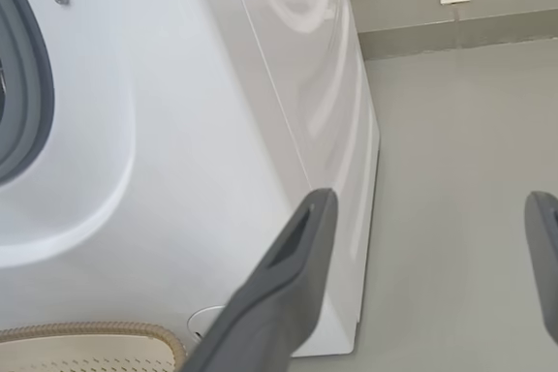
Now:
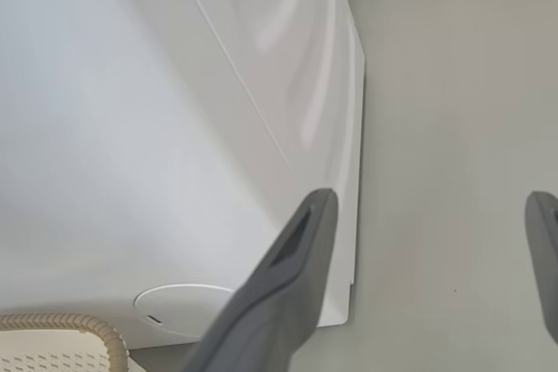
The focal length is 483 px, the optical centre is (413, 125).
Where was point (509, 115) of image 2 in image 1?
[497, 193]
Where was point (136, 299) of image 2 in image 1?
[190, 317]
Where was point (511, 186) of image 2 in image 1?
[494, 252]
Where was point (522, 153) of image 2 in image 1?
[505, 225]
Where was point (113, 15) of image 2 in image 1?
[237, 114]
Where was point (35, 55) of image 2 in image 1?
[180, 133]
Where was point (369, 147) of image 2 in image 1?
[379, 212]
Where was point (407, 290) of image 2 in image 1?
[402, 331]
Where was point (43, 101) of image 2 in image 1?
[175, 161]
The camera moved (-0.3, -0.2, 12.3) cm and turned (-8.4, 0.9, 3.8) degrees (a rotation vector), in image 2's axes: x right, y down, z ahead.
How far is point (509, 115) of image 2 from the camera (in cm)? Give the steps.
In image 1: (497, 193)
Lens distortion: small
Corrected for the turn = (497, 193) rotated by (8.4, -0.9, -3.8) degrees = (490, 116)
Parallax in x = 490 - 509 = -19 px
Pixels from centre = 490 - 413 = 77 px
Depth = (focal length · move right - pixels from centre · move ahead) / parallax = (483 · (-0.3) - 77 · 12.3) / (-19) = (-144.9 - 947.1) / (-19) = -1092 / (-19) = 57.5 cm
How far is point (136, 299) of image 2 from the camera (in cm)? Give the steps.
In image 1: (190, 317)
Lens distortion: small
Corrected for the turn = (190, 317) rotated by (8.4, -0.9, -3.8) degrees = (202, 254)
Parallax in x = 202 - 136 = 66 px
Pixels from centre = 202 - 413 = -211 px
Depth = (focal length · move right - pixels from centre · move ahead) / parallax = (483 · (-0.3) - (-211) · 12.3) / 66 = (-144.9 - (-2595.3)) / 66 = 2450.4 / 66 = 37.1 cm
